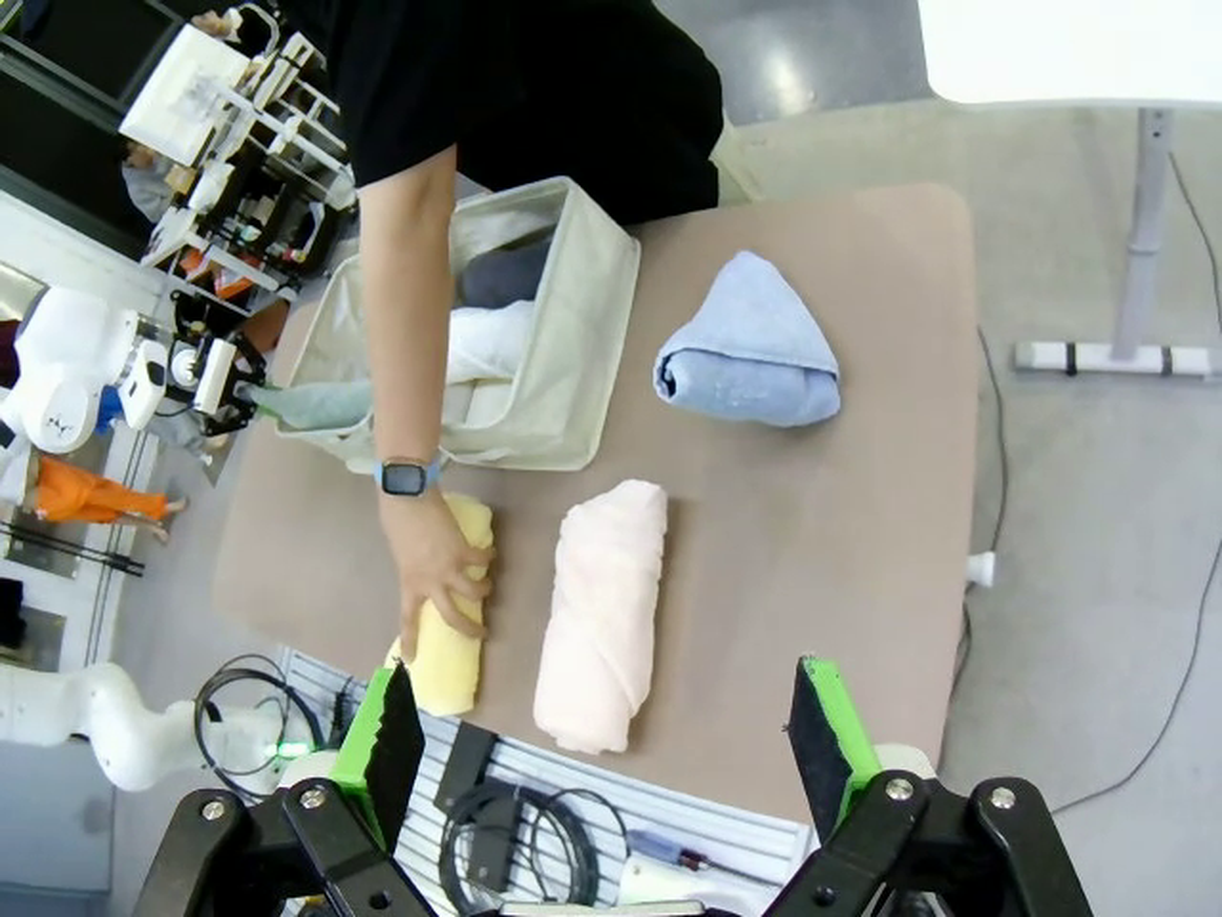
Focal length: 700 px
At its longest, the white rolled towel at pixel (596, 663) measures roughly 238 millimetres.
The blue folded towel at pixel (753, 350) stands 182 millimetres high.
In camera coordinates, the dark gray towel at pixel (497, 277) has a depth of 777 millimetres.
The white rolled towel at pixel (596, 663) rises 76 millimetres from the table.
